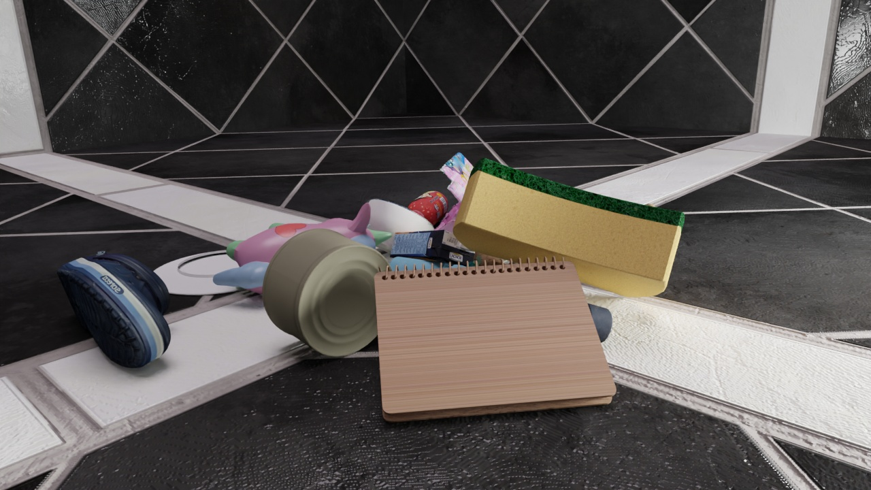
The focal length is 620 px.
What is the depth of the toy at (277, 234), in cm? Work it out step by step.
Opposite edges: (213, 279), (369, 219)
True size ~ 23.2 cm
Size in pixels = sqrt((369 - 213)**2 + (279 - 219)**2) = 167 px
Distance from the camera = focal length * true size / size in pixels = 620 * 23.2 / 167 = 86.1 cm
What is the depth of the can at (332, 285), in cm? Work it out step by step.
Opposite edges: (326, 229), (326, 356)
True size ~ 14.0 cm
Size in pixels = 356 - 229 = 127 px
Distance from the camera = focal length * true size / size in pixels = 620 * 14.0 / 127 = 68.3 cm
